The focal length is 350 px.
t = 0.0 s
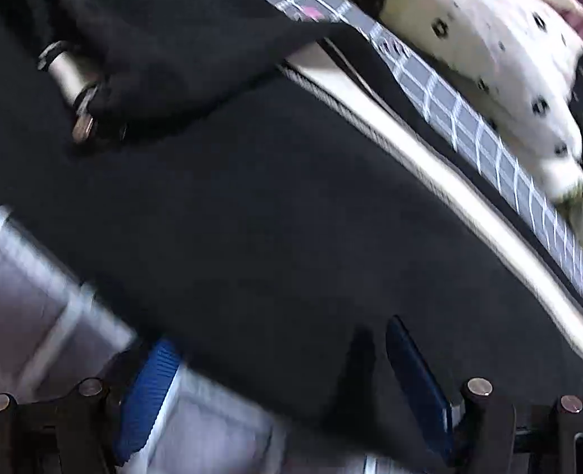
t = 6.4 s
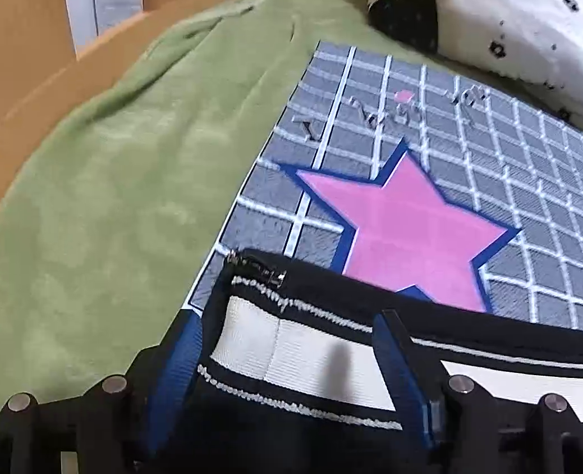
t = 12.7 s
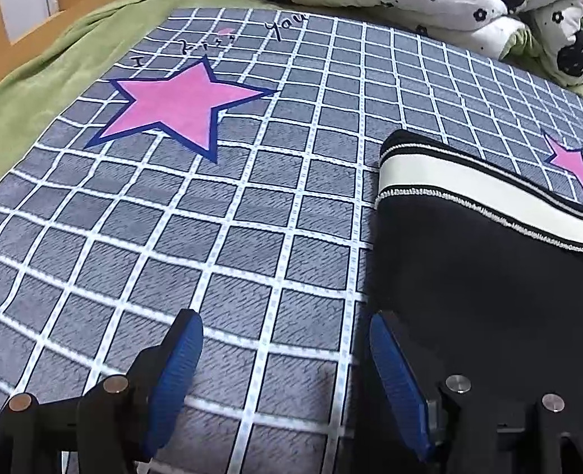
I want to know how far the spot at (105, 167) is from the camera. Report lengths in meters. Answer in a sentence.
Along the camera's viewing axis, the spot at (105, 167) is 0.247 metres out.

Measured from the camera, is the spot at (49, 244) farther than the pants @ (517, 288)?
yes

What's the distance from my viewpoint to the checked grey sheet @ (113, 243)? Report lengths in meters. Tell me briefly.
The depth of the checked grey sheet @ (113, 243) is 0.205 metres.

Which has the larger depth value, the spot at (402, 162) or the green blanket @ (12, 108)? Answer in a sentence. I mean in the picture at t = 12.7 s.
Between the spot at (402, 162) and the green blanket @ (12, 108), the greater distance from the camera belongs to the green blanket @ (12, 108).

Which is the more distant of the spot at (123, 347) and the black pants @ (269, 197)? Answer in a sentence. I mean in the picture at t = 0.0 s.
As for the spot at (123, 347) and the black pants @ (269, 197), the farther away is the black pants @ (269, 197).

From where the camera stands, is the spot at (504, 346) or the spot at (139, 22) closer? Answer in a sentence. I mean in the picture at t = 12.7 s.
Out of the spot at (504, 346) and the spot at (139, 22), closest to the camera is the spot at (504, 346).

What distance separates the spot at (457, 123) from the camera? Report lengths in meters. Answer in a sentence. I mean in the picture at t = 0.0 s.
From the lens, the spot at (457, 123) is about 0.335 metres away.

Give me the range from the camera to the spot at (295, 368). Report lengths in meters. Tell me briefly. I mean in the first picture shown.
The camera depth at the spot at (295, 368) is 0.111 metres.

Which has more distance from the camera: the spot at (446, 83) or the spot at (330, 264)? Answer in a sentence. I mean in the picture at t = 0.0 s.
Checking the spot at (330, 264) against the spot at (446, 83), the farther from the camera turns out to be the spot at (446, 83).

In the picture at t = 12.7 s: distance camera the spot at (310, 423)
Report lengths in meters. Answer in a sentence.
The camera sees the spot at (310, 423) at a depth of 0.150 metres.

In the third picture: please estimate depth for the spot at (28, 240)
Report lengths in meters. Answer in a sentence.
The distance between the lens and the spot at (28, 240) is 0.195 metres.

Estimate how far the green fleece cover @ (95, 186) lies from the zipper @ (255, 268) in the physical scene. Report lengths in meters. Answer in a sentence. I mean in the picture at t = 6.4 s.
Measured point to point, the zipper @ (255, 268) and the green fleece cover @ (95, 186) are 0.127 metres apart.

